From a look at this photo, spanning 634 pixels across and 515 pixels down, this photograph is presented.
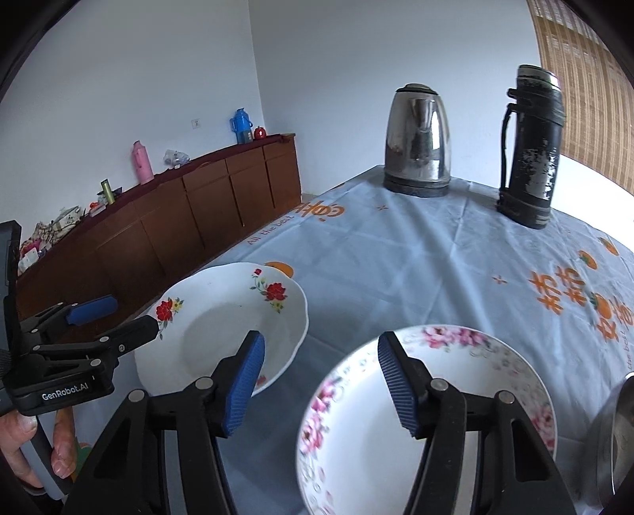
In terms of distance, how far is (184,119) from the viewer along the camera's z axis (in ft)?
5.255

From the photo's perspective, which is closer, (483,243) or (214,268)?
(214,268)

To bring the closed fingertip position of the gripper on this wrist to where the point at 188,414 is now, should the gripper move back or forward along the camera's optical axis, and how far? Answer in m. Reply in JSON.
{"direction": "back", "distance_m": 0.072}

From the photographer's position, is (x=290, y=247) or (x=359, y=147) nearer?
(x=290, y=247)

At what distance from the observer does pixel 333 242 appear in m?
0.343

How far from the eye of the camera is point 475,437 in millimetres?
117

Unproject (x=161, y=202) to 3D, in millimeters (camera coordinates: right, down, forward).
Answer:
(-1105, -495, 1395)

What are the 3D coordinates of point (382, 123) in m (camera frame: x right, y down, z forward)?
(0.481, -1.148, 1.567)

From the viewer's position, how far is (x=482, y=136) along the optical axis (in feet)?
3.788

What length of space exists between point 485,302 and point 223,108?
8.381 feet

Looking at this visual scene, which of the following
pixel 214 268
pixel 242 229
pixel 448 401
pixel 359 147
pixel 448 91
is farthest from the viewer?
pixel 242 229

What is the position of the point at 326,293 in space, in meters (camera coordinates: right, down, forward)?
(0.008, 0.022, 0.262)

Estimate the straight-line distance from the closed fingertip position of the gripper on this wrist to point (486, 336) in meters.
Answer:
0.124

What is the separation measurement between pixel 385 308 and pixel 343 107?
2.007 metres

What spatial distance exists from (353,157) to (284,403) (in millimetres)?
2079

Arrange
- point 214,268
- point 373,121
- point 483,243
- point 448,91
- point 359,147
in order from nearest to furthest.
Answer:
point 214,268
point 483,243
point 448,91
point 373,121
point 359,147

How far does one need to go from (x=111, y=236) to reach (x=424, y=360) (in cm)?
178.8

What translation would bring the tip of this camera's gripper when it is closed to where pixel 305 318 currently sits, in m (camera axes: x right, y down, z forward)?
(-0.012, 0.001, 0.068)

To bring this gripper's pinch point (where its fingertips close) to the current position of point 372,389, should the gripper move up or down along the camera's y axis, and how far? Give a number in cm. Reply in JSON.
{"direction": "down", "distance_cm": 4.7}

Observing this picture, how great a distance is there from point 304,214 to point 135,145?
182.2cm

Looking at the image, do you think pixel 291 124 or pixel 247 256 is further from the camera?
pixel 291 124

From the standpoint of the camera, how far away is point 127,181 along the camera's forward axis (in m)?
1.417

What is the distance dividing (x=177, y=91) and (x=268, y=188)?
133.5cm

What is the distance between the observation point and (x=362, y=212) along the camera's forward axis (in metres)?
0.415

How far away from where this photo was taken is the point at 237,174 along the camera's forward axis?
1826mm

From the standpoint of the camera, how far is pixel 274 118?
84.13 inches

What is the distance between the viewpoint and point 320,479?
0.102 m
